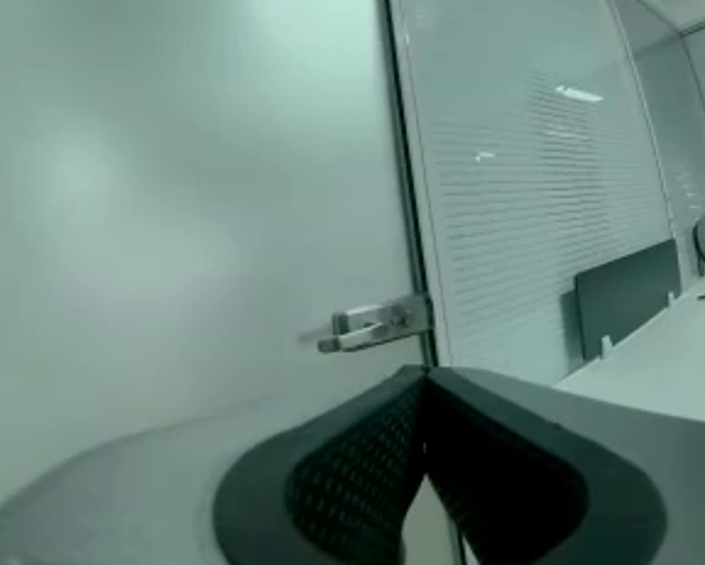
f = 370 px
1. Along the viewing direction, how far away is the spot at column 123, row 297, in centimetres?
Somewhere near 48.3cm.
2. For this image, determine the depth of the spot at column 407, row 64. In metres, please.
0.643m.
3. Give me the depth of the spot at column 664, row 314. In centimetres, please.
It's roughly 95.7cm from the lens.
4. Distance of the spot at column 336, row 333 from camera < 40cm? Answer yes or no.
No
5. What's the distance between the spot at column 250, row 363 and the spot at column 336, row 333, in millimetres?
It's about 140mm.
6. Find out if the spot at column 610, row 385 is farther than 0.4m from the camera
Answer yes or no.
Yes
